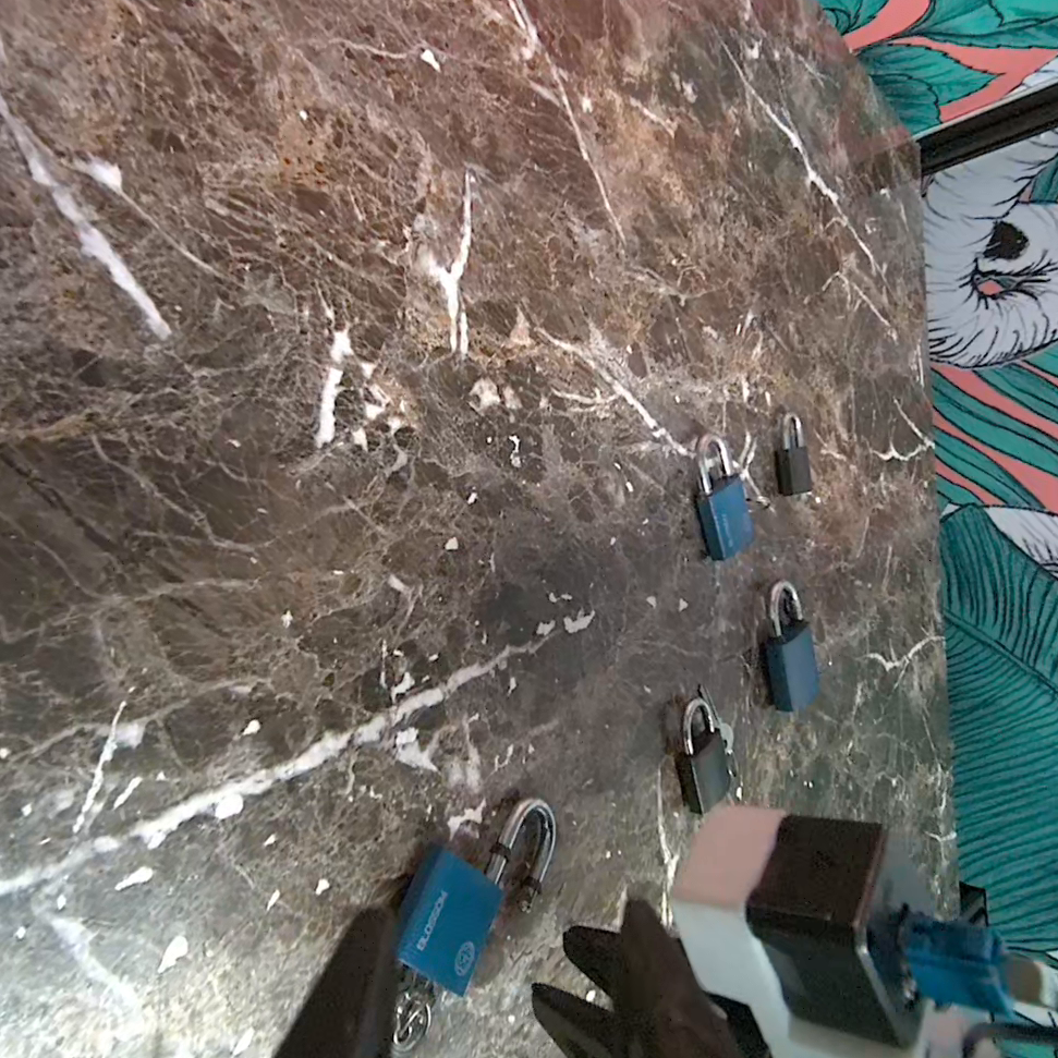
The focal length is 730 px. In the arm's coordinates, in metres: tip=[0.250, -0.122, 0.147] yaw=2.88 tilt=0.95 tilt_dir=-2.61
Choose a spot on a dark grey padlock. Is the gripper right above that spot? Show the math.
Dark grey padlock: pixel (708, 748)
Going straight down, the gripper lands at: (116, 795)
Error right in the image ~ 0.278 m
Error up in the image ~ -0.014 m (measured parallel to the ground, though from here the point appears above the landing spot)
Image right, in the arm's axes = (cos(yaw), sin(yaw)) = (cos(2.88), sin(2.88)) = (-0.966, 0.259)
Image up, in the arm's axes = (-sin(yaw), cos(yaw)) = (-0.259, -0.966)
Move = error right * image right + error up * image up = 0.278 * (-0.966, 0.259) + (-0.014) * (-0.259, -0.966) = (-0.265, 0.086) m
Goal = tip + move = (0.250, -0.122) + (-0.265, 0.086) = (-0.015, -0.036) m
Distance to move = sqrt((-0.265)**2 + 0.086**2) = 0.279 m
Lined up (within 0.02 m)? 0.279 >= 0.02, so no
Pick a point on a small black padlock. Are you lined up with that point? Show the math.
Small black padlock: pixel (795, 475)
Going straight down, the gripper lands at: (116, 795)
Error right in the image ~ 0.391 m
Error up in the image ~ 0.135 m
Image right, in the arm's axes = (cos(yaw), sin(yaw)) = (cos(2.88), sin(2.88)) = (-0.966, 0.259)
Image up, in the arm's axes = (-sin(yaw), cos(yaw)) = (-0.259, -0.966)
Move = error right * image right + error up * image up = 0.391 * (-0.966, 0.259) + 0.135 * (-0.259, -0.966) = (-0.413, -0.029) m
Goal = tip + move = (0.250, -0.122) + (-0.413, -0.029) = (-0.163, -0.151) m
Distance to move = sqrt((-0.413)**2 + (-0.029)**2) = 0.414 m
Lined up (within 0.02 m)? 0.414 >= 0.02, so no
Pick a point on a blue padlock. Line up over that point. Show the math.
Blue padlock: pixel (724, 507)
Going straight down, the gripper lands at: (116, 795)
Error right in the image ~ 0.292 m
Error up in the image ~ 0.103 m
Image right, in the arm's axes = (cos(yaw), sin(yaw)) = (cos(2.88), sin(2.88)) = (-0.966, 0.259)
Image up, in the arm's axes = (-sin(yaw), cos(yaw)) = (-0.259, -0.966)
Move = error right * image right + error up * image up = 0.292 * (-0.966, 0.259) + 0.103 * (-0.259, -0.966) = (-0.309, -0.024) m
Goal = tip + move = (0.250, -0.122) + (-0.309, -0.024) = (-0.059, -0.146) m
Distance to move = sqrt((-0.309)**2 + (-0.024)**2) = 0.310 m
Lined up to begin with (within 0.02 m)? 0.310 >= 0.02, so no
